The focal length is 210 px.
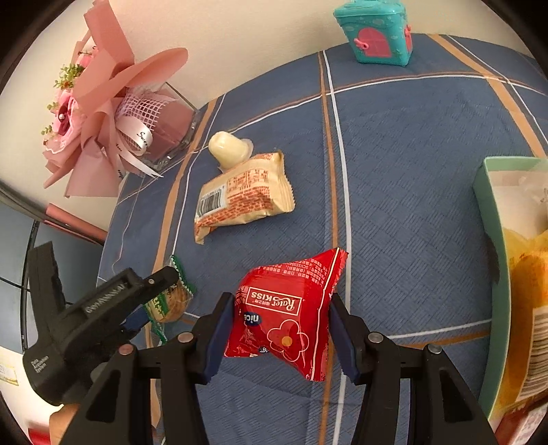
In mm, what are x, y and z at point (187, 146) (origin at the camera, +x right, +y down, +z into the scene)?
(-157, -164, 316)

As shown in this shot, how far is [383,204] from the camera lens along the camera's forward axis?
12.7 cm

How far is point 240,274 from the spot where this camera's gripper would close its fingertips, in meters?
0.052

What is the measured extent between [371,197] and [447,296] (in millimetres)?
82

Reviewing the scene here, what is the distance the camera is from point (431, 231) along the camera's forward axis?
105 millimetres

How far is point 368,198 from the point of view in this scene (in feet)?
0.437

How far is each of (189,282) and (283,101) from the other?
0.234m

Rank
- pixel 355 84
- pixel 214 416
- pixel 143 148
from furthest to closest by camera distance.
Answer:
pixel 143 148 > pixel 355 84 > pixel 214 416

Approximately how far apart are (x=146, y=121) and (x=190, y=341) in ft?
0.911

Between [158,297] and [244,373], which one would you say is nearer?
[244,373]

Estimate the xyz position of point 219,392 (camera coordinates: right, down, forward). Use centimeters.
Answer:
(-5.1, 13.0, 14.2)

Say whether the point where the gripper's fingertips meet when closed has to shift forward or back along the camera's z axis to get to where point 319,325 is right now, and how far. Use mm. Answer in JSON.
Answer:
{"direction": "back", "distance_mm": 34}

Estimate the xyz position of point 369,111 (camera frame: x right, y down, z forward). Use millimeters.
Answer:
(82, -117, 151)

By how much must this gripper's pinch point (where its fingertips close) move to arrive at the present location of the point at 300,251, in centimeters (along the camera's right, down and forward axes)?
(1.5, -2.9, 1.9)

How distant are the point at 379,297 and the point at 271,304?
65 millimetres

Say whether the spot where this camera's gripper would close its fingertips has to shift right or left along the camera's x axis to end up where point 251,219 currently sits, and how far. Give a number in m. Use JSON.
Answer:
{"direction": "left", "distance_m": 0.021}

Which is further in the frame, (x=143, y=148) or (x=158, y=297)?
(x=143, y=148)

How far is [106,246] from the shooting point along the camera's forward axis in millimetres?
437

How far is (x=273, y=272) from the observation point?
107 millimetres

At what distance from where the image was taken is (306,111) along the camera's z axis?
0.190m

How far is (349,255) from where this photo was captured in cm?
13.0

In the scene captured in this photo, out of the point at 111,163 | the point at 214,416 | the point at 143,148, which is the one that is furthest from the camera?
the point at 111,163

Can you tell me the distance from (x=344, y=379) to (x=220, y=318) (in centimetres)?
8.6

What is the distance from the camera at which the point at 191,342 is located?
0.223ft

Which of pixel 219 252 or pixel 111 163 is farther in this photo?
pixel 111 163

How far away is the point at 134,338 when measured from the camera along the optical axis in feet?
0.750

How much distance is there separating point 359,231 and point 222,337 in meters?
0.103
